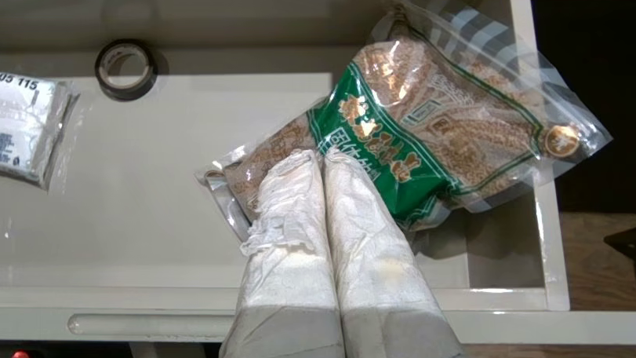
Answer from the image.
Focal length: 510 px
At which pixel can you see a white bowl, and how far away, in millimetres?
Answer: Not in this picture.
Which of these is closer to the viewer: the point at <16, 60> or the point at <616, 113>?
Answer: The point at <16, 60>.
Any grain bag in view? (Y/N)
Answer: Y.
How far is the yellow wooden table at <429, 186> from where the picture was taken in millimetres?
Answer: Not found.
